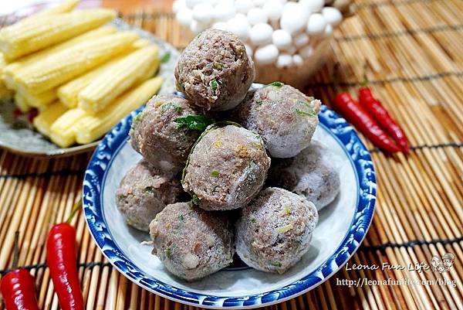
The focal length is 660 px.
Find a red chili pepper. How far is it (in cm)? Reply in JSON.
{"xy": [363, 122], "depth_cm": 43.0}
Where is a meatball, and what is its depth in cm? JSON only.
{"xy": [226, 168], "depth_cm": 29.2}
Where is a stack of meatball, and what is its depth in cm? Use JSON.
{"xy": [228, 166], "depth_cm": 29.3}
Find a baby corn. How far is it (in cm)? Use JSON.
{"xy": [72, 62], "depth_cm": 43.2}
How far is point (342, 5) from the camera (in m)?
0.436
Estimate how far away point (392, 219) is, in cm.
37.3
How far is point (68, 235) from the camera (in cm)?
35.9
